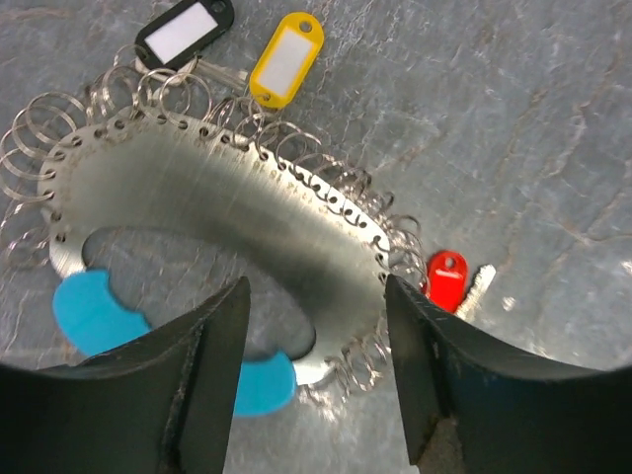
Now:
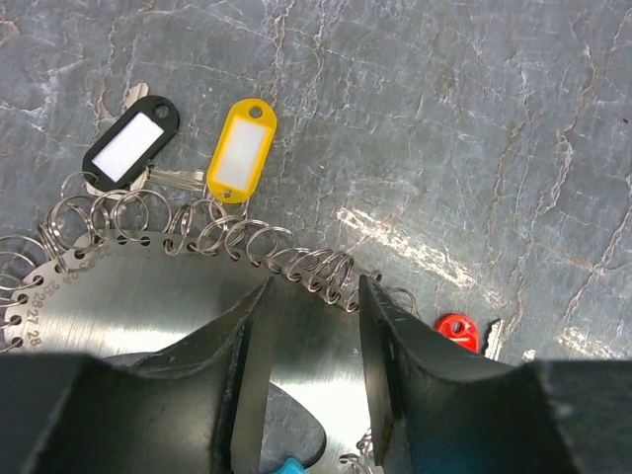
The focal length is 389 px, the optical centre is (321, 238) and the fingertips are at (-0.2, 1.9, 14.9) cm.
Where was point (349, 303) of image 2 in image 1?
[359, 221]
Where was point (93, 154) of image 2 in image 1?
[146, 33]
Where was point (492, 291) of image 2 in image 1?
[487, 238]
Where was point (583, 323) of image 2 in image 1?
[560, 283]
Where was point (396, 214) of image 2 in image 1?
[416, 150]
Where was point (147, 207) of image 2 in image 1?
[190, 95]
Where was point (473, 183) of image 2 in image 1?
[490, 136]
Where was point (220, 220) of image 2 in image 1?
[257, 115]
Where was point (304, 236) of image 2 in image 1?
[329, 152]
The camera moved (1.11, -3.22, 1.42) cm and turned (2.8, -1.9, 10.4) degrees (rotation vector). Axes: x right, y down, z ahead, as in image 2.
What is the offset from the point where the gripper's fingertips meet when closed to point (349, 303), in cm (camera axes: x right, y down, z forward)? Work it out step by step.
Match in image 1: (359, 221)
Lens distortion: small
With the camera's turn undone = (359, 221) rotated by (-2.8, 1.9, -10.4) degrees = (370, 232)
Disparity in y = 232 - 303 = -71 px
Pixels from centre = 232 - 238 = -6 px
Depth = (focal length × move down - pixels from centre × move ahead) / disparity = (389 × (-3.22) - (-6) × 1.42) / (-71) = (-1252.58 - (-8.52)) / (-71) = -1244.06 / (-71) = 17.5 cm
Right of the camera = (x - centre x) × depth / focal length = (349 - 321) × 17.5 / 389 = 1.3 cm
Down from the camera = (y - centre y) × depth / focal length = (303 - 238) × 17.5 / 389 = 2.9 cm
Offset = (right, down, depth) - fingertips = (1.3, 2.9, 17.5) - (-0.2, 1.9, 14.9) = (1.5, 1.0, 2.6) cm
Between the fingers? no
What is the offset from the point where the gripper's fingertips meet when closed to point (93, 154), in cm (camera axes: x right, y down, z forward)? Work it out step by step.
Match in image 1: (146, 33)
Lens distortion: small
With the camera's turn undone = (146, 33) rotated by (-2.8, 1.9, -10.4) degrees = (134, 92)
Disparity in y = 92 - 154 = -62 px
Pixels from centre = 92 - 238 = -146 px
Depth = (focal length × move down - pixels from centre × move ahead) / disparity = (389 × (-3.22) - (-146) × 1.42) / (-62) = (-1252.58 - (-207.32)) / (-62) = -1045.26 / (-62) = 16.9 cm
Right of the camera ≈ -10.1 cm
Down from the camera ≈ -3.7 cm
Offset = (right, down, depth) - fingertips = (-10.1, -3.7, 16.9) - (-0.2, 1.9, 14.9) = (-9.9, -5.6, 2.0) cm
Between the fingers? no
